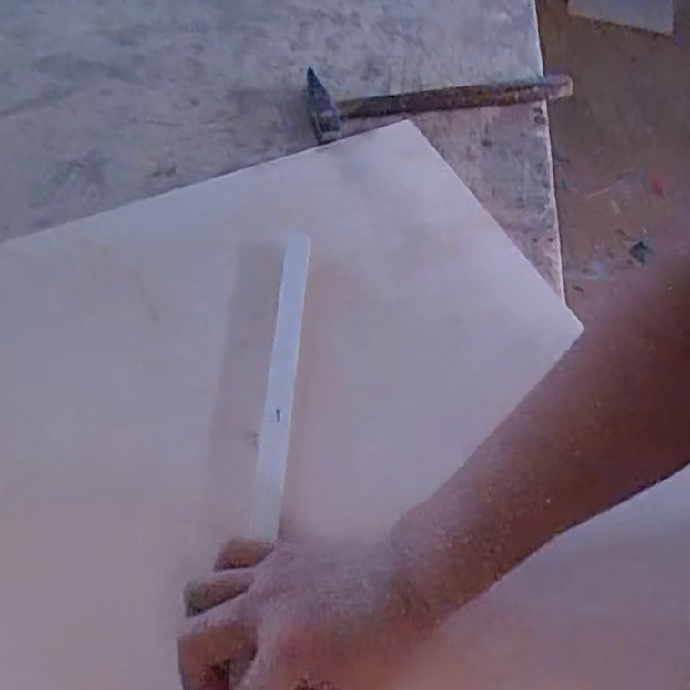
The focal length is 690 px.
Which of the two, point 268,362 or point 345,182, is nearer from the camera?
point 268,362

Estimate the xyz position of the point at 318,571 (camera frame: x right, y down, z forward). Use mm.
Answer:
(-15, 122, 374)

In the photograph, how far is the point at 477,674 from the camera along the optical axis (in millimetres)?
396

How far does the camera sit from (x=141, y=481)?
0.45 m

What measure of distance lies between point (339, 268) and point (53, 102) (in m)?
0.30

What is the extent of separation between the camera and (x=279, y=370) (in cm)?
50.0

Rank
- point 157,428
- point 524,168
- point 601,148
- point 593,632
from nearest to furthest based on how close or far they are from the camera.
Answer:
1. point 593,632
2. point 157,428
3. point 524,168
4. point 601,148

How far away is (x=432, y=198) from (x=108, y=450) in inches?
12.64

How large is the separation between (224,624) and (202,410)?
162 millimetres

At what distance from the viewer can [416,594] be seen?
36.4 cm

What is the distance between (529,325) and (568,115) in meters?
0.26

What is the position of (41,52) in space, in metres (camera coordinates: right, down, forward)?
(-0.276, -0.266, 0.627)

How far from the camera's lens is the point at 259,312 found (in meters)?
0.52

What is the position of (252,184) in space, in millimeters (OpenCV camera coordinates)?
(-75, -131, 565)

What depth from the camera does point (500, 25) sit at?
2.220 ft

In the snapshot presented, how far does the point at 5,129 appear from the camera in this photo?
589 millimetres

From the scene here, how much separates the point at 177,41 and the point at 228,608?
1.661 ft

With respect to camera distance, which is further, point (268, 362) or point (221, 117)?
point (221, 117)

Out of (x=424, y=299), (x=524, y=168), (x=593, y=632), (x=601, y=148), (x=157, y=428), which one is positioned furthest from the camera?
(x=601, y=148)

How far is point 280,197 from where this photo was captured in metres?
0.56

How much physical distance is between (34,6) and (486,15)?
42.7cm

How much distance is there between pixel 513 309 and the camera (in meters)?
0.54

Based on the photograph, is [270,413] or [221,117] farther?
[221,117]
